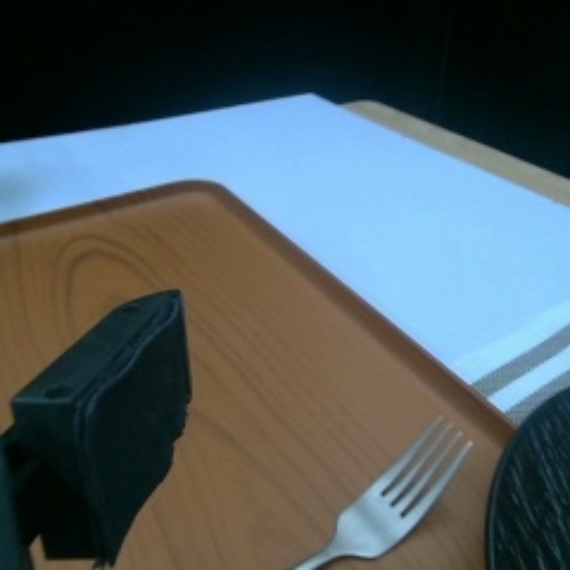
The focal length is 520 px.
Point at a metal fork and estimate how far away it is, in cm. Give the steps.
Pixel: (385, 511)
Opposite edges: (368, 489), (410, 531)
Apparent size = √((410 − 368)² + (531 − 489)²) = 59 px
Actual size ≈ 2.3 cm
Distance from the camera = focal length × actual size ÷ apparent size = 520 × 2.3 ÷ 59 = 20.3 cm
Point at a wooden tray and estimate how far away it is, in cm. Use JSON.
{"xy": [319, 390], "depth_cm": 26.3}
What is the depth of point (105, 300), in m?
0.32
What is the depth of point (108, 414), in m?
0.07
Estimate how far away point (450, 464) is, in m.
0.23
